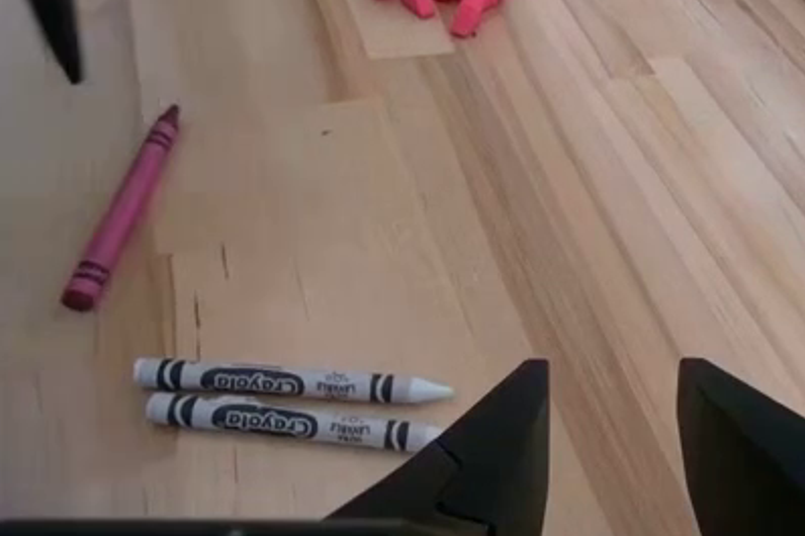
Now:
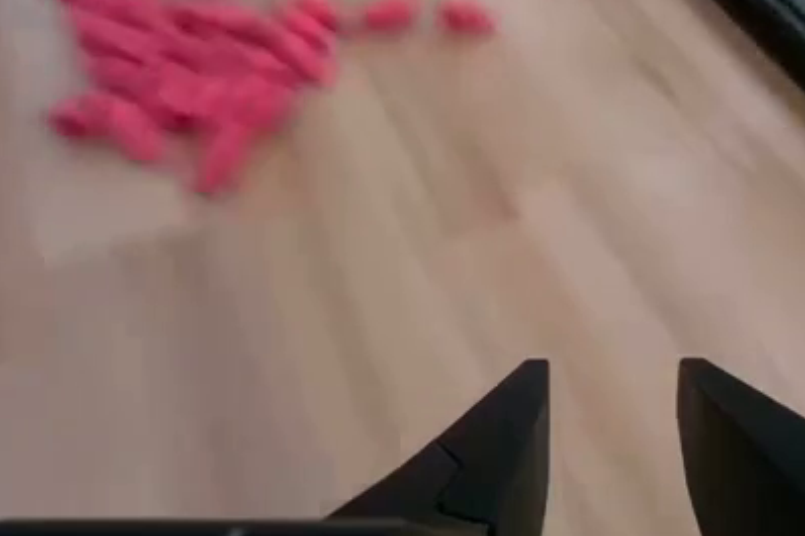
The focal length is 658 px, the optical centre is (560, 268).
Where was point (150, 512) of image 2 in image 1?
[455, 184]
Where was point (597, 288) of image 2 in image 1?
[706, 120]
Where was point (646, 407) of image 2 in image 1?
[737, 184]
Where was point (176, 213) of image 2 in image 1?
[445, 45]
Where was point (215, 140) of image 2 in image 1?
[464, 1]
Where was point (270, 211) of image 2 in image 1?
[499, 50]
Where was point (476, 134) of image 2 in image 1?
[624, 26]
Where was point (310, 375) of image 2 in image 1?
[534, 136]
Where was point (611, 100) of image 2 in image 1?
[715, 17]
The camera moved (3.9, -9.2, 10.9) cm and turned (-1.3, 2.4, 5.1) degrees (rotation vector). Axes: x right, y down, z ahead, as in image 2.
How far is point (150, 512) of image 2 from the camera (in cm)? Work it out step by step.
In image 1: (455, 184)
Lens distortion: small
Corrected for the turn = (455, 184) rotated by (1.3, -2.4, -5.1) degrees = (418, 179)
Shift in y = 179 − 512 = -333 px
Pixels from centre = 179 − 268 = -89 px
Depth = (focal length × move down − pixels from centre × move ahead) / shift = (658 × (-9.2) − (-89) × 10.9) / (-333) = (-6053.6 − (-970.1)) / (-333) = -5083.5 / (-333) = 15.3 cm
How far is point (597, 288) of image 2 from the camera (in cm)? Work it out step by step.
In image 1: (706, 120)
Lens distortion: small
Corrected for the turn = (706, 120) rotated by (1.3, -2.4, -5.1) degrees = (664, 94)
Shift in y = 94 − 288 = -194 px
Pixels from centre = 94 − 268 = -174 px
Depth = (focal length × move down − pixels from centre × move ahead) / shift = (658 × (-9.2) − (-174) × 10.9) / (-194) = (-6053.6 − (-1896.6)) / (-194) = -4157 / (-194) = 21.4 cm
